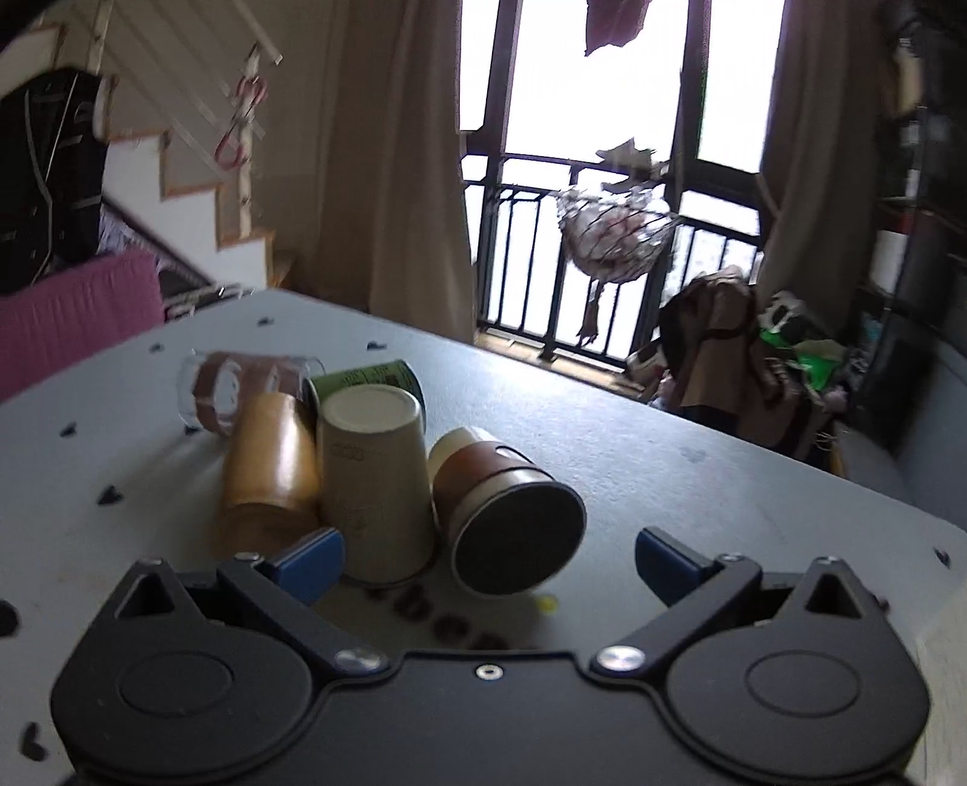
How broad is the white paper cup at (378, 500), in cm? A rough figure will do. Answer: 6
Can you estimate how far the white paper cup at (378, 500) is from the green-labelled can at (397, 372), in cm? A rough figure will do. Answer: 13
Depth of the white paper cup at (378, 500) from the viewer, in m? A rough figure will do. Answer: 0.23
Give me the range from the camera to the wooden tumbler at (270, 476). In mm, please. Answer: 227
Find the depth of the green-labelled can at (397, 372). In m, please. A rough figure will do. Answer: 0.33
